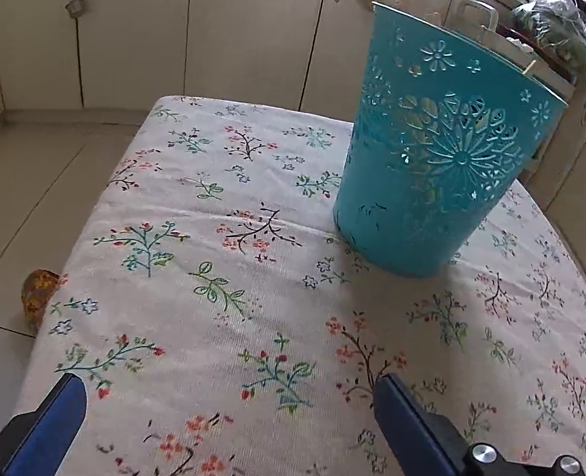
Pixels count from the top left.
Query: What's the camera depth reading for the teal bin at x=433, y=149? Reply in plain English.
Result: The camera is 179mm from the teal bin at x=433, y=149.
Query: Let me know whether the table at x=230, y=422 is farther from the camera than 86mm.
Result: Yep.
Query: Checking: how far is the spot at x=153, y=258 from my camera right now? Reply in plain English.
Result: About 199mm.
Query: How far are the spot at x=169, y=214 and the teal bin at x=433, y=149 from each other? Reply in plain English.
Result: Around 170mm, point to point.
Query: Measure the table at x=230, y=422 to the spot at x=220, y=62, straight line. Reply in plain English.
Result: Best guess: 1060mm.
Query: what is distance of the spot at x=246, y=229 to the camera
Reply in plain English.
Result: 238mm.
